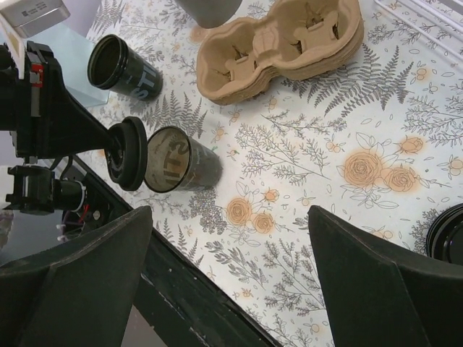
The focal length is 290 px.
Q1. if the hand moves 37 cm straight ahead, does it still fall short of the cup at pixel [177, 162]
Write 1 for yes and 0 for no.
A1. 0

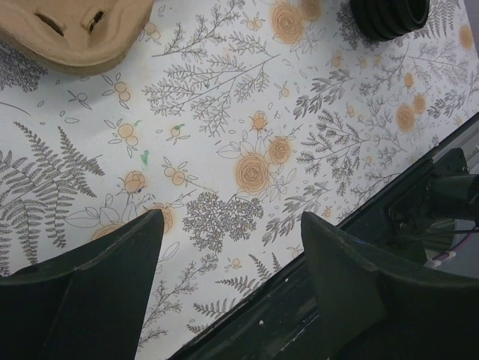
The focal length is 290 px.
Q2. if the hand moves 10 cm straight ahead, does it still fall short of the black coffee cup at pixel [385, 20]
Write 1 for yes and 0 for no.
A2. 1

